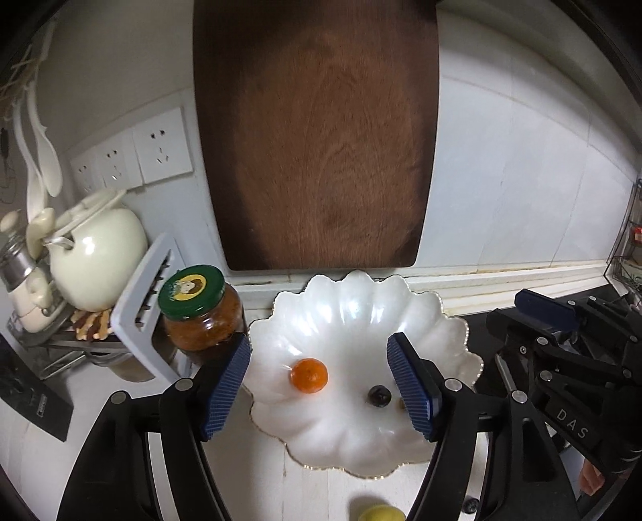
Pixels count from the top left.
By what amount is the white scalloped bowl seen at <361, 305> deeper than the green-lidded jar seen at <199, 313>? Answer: 14.8 cm
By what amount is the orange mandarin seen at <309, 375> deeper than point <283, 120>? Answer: 5.2 cm
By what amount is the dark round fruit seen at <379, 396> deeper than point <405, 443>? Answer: 4.5 cm
